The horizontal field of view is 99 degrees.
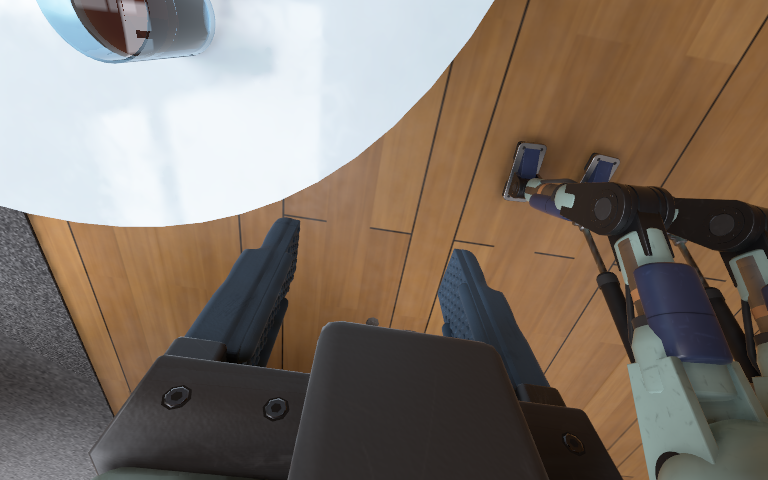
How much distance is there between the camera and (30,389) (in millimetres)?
1410

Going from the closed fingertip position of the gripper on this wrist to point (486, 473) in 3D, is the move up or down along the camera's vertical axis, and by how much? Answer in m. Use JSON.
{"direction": "down", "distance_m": 0.018}

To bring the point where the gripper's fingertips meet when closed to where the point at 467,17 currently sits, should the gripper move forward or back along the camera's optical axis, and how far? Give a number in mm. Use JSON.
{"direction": "forward", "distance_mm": 137}

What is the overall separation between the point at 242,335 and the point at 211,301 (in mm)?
16

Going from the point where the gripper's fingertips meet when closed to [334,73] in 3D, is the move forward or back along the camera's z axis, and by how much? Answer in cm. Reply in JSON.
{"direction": "forward", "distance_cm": 16.1}

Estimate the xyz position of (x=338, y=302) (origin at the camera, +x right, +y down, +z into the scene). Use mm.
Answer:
(-158, 218, 1148)

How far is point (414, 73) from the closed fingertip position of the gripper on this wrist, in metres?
0.24

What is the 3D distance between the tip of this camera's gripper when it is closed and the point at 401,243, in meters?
0.87

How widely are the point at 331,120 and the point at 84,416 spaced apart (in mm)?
1986

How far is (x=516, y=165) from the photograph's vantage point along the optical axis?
0.87 metres

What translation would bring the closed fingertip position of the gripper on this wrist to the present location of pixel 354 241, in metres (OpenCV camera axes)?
(-0.086, -0.004, 0.863)

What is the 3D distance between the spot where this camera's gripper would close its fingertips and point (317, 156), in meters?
0.24

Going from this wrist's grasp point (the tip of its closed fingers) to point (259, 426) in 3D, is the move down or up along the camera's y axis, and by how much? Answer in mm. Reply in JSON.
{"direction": "down", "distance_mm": 24}

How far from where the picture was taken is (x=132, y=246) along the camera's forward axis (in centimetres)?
104.5

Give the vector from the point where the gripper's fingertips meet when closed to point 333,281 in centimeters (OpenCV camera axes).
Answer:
(-16.4, 13.0, 94.4)

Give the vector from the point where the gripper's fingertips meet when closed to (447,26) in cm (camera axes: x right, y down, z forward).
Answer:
(6.2, -20.2, 14.0)

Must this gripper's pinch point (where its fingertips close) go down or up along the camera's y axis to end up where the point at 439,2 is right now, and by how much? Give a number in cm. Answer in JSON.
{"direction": "up", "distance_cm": 21.7}

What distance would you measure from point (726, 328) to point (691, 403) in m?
0.26

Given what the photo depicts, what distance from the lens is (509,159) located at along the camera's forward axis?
2.896 feet

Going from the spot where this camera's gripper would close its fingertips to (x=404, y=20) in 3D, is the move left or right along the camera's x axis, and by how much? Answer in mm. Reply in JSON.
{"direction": "right", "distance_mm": 23}
